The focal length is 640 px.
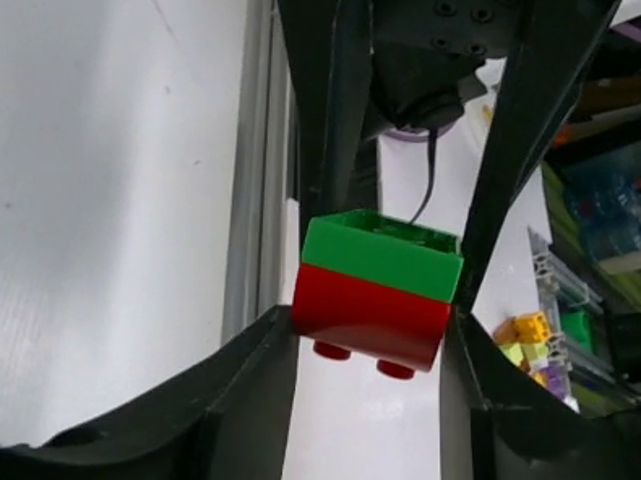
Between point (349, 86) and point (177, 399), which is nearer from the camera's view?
point (177, 399)

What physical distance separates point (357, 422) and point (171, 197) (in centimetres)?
20.9

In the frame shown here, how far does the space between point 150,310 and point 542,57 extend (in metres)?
0.283

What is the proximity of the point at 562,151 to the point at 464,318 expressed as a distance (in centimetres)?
453.0

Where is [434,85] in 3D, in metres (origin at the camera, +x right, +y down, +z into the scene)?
(0.082, -0.111, 0.453)

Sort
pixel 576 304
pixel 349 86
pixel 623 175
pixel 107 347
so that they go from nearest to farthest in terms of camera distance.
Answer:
pixel 349 86 → pixel 107 347 → pixel 576 304 → pixel 623 175

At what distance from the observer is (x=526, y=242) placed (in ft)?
2.900

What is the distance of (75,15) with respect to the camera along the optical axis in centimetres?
38.3

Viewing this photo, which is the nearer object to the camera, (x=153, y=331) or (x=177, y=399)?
(x=177, y=399)

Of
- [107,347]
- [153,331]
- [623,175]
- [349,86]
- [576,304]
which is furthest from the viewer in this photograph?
[623,175]

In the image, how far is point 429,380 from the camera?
562 millimetres

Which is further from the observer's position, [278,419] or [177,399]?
[278,419]

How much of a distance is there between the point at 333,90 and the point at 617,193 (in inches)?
173.62

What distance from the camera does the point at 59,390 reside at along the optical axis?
30.7cm

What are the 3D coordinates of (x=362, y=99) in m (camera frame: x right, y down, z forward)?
(0.012, -0.038, 0.173)

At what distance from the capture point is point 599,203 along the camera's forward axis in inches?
163.02

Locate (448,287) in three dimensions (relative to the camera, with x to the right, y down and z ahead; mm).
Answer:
(25, 9, 124)

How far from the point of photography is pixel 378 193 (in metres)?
0.592

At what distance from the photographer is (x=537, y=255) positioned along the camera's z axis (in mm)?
893

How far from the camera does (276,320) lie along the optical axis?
0.133 meters

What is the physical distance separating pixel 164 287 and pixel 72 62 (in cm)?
13.6

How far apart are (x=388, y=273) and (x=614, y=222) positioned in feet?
14.553

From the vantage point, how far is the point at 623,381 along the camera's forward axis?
97.3 centimetres
